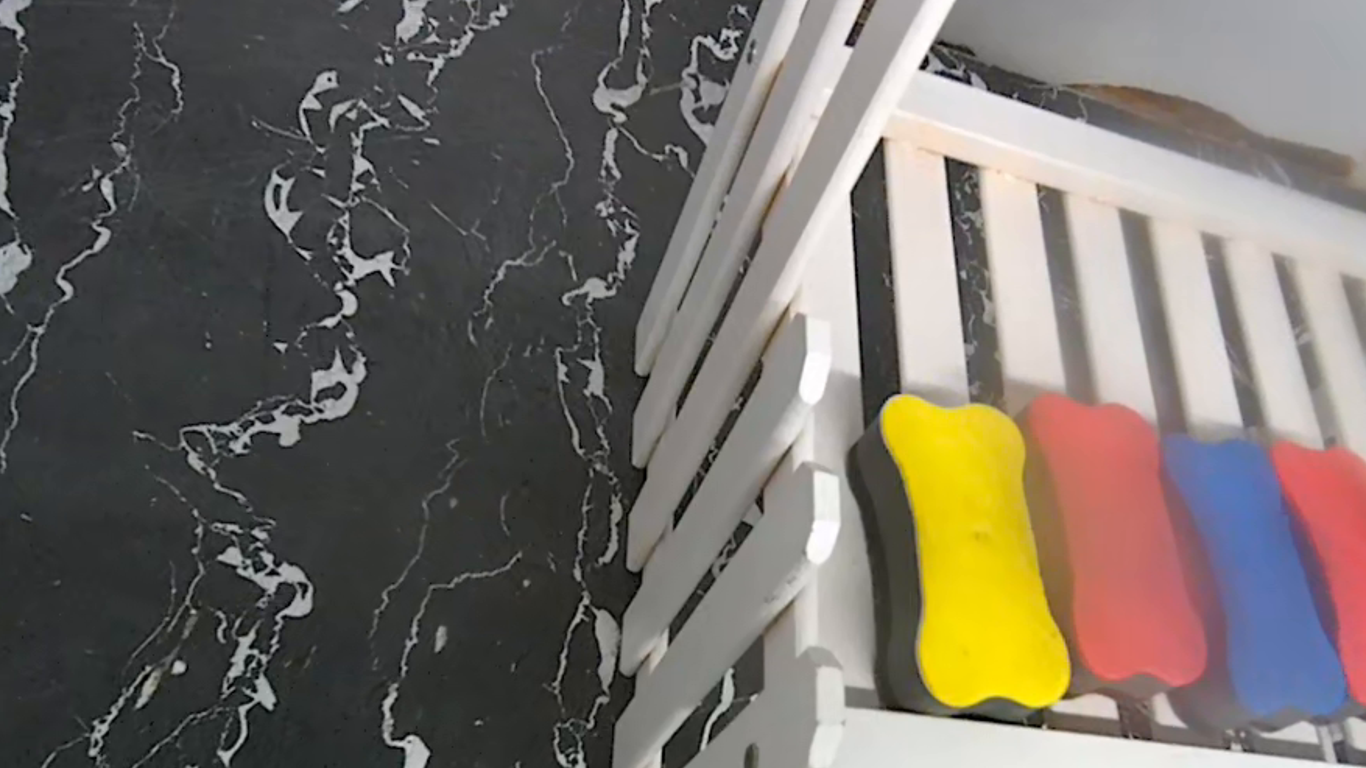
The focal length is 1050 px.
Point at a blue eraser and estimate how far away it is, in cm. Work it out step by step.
Location: (1281, 676)
Opposite edges: (1249, 441), (1262, 727)
Apparent size = √((1262 - 1249)² + (727 - 441)²) = 286 px
Real size ≈ 7.2 cm
Depth = focal length · real size / apparent size = 1050 · 7.2 / 286 = 26.4 cm
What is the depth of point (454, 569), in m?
0.348
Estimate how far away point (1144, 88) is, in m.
0.608
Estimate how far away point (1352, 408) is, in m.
0.333
